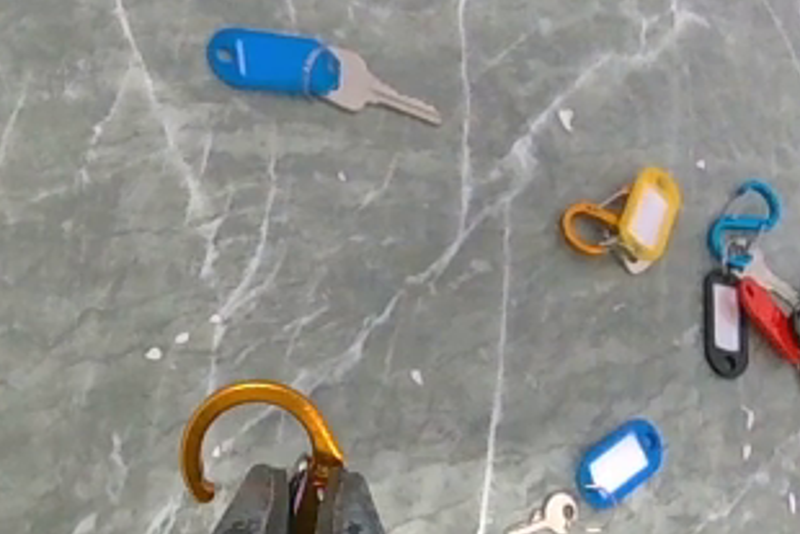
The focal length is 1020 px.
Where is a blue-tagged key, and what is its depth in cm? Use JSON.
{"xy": [264, 60], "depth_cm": 34.6}
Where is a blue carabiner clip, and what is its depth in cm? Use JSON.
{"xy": [734, 228], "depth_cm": 44.4}
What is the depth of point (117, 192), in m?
0.32
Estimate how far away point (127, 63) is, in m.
0.33
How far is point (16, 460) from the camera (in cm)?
28.2
